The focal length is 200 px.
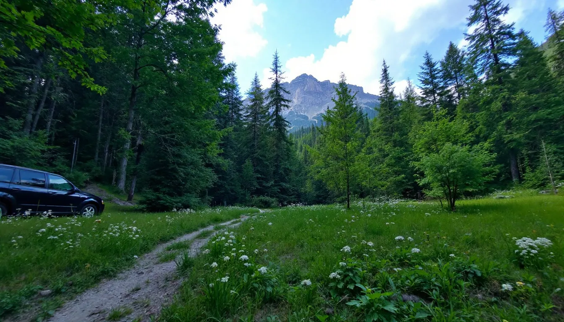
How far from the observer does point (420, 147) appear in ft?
40.1

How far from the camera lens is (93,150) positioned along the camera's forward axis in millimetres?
27922

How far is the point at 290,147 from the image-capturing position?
36969mm

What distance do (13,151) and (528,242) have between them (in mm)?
25148

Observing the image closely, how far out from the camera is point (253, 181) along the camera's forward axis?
31219 mm

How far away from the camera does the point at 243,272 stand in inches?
135

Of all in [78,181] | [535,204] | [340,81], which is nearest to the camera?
[535,204]

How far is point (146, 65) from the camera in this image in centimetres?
1475

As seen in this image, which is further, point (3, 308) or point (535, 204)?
point (535, 204)

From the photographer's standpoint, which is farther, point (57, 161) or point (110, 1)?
point (57, 161)

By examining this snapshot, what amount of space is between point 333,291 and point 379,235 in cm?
384

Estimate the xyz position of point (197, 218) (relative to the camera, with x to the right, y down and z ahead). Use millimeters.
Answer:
(-4476, 3032, 10352)

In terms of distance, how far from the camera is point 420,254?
400 centimetres

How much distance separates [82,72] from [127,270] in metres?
5.24

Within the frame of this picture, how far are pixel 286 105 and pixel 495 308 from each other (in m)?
33.3

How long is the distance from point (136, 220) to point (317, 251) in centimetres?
825

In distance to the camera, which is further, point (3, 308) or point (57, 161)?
point (57, 161)

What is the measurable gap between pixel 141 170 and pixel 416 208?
19.3 metres

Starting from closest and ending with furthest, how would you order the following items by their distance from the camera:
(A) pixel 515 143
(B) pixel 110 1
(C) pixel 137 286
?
1. (C) pixel 137 286
2. (B) pixel 110 1
3. (A) pixel 515 143

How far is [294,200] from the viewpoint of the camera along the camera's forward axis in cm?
3531

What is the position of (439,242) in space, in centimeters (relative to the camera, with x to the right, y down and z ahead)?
(382, 197, 472)

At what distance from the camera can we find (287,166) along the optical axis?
3400cm

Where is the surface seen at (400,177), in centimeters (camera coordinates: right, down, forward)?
(1493, 208, 2453)
